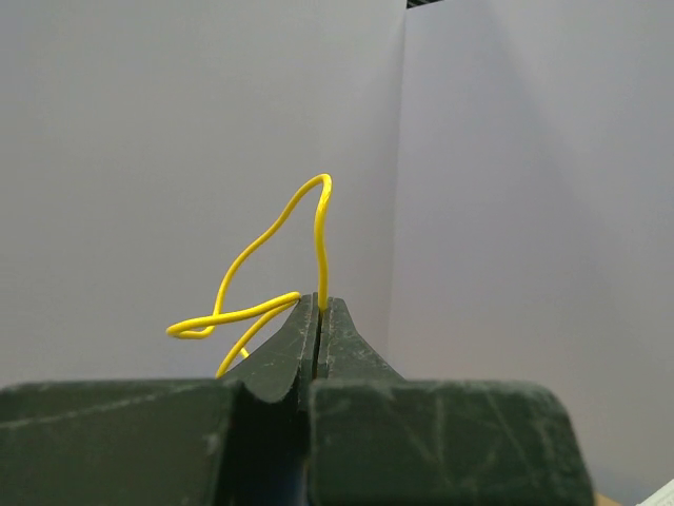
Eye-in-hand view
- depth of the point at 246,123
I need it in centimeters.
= 66.7
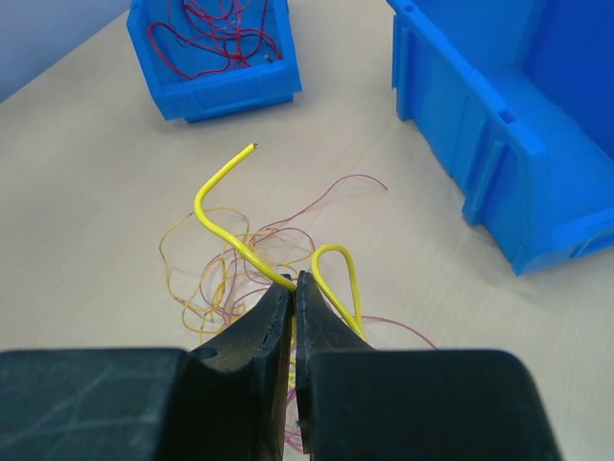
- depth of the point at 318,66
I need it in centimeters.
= 45.3
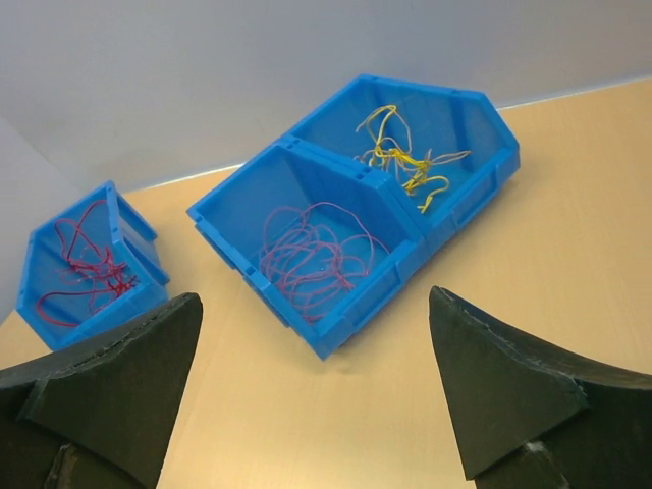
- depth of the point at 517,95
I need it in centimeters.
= 55.2
